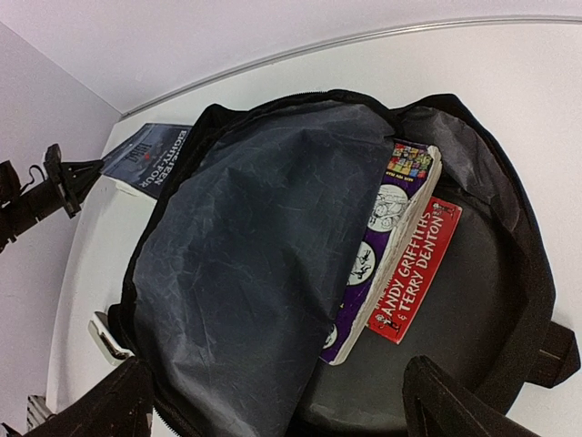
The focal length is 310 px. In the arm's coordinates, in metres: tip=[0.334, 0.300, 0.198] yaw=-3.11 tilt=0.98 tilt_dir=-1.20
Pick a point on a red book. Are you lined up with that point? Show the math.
Red book: at (420, 269)
Spot straight below the gripper: (381, 359)
Error right in the picture ≈ 0.041 m
Error up in the picture ≈ 0.072 m
Picture right, in the arm's axes = (cos(yaw), sin(yaw)) = (cos(-3.11), sin(-3.11)) = (-1.000, -0.032)
Picture up, in the arm's axes = (-sin(yaw), cos(yaw)) = (0.032, -1.000)
Move = error right × picture right + error up × picture up = 0.041 × (-1.000, -0.032) + 0.072 × (0.032, -1.000) = (-0.039, -0.073) m
New position = tip + move = (0.334, 0.300) + (-0.039, -0.073) = (0.295, 0.227) m
Distance to move = √((-0.039)² + (-0.073)²) = 0.083 m
Lined up (within 0.02 m)? 0.083 ≥ 0.02, so no
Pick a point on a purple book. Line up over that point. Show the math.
Purple book: at (377, 246)
Spot straight below the gripper: (381, 359)
Error right in the picture ≈ 0.011 m
Error up in the picture ≈ 0.090 m
Picture right, in the arm's axes = (cos(yaw), sin(yaw)) = (cos(-3.11), sin(-3.11)) = (-1.000, -0.032)
Picture up, in the arm's axes = (-sin(yaw), cos(yaw)) = (0.032, -1.000)
Move = error right × picture right + error up × picture up = 0.011 × (-1.000, -0.032) + 0.090 × (0.032, -1.000) = (-0.008, -0.090) m
New position = tip + move = (0.334, 0.300) + (-0.008, -0.090) = (0.326, 0.210) m
Distance to move = √((-0.008)² + (-0.090)²) = 0.090 m
Lined up before the move (within 0.02 m)? 0.090 ≥ 0.02, so no
